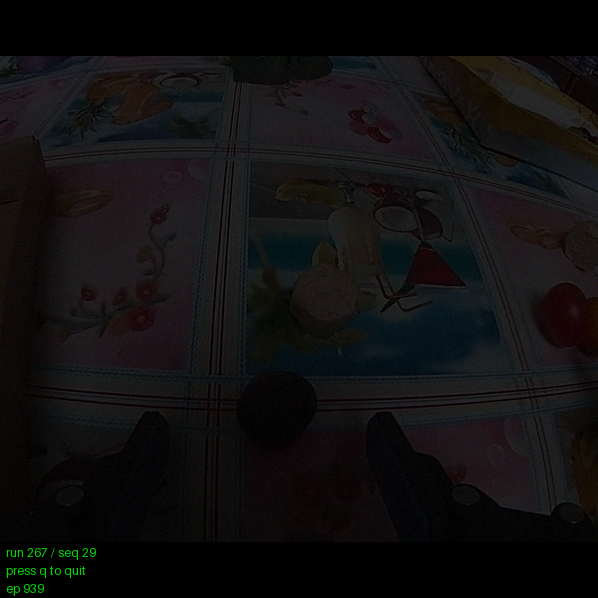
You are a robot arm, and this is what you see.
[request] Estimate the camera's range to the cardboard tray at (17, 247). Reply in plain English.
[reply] The cardboard tray at (17, 247) lies at roughly 0.121 m from the camera.
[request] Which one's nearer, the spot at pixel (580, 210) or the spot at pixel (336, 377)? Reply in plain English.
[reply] Comparing how far the spot at pixel (580, 210) and the spot at pixel (336, 377) are from the camera, the nearer is the spot at pixel (336, 377).
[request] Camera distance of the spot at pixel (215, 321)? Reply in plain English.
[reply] The estimated depth of the spot at pixel (215, 321) from the camera is 0.153 m.
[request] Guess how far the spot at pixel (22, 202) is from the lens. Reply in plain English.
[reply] The distance from the camera to the spot at pixel (22, 202) is 0.127 m.
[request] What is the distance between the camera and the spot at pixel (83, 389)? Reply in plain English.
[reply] The distance between the camera and the spot at pixel (83, 389) comes out to 0.128 m.
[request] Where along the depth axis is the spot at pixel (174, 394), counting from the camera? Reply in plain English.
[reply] Relative to the camera, the spot at pixel (174, 394) sits at a depth of 0.134 m.
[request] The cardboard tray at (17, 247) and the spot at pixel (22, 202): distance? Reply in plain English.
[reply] The direct distance between the cardboard tray at (17, 247) and the spot at pixel (22, 202) works out to 0.022 m.
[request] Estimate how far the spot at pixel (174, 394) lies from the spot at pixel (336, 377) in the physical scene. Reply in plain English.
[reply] The spot at pixel (174, 394) lies at a distance from the spot at pixel (336, 377) of about 0.062 m.
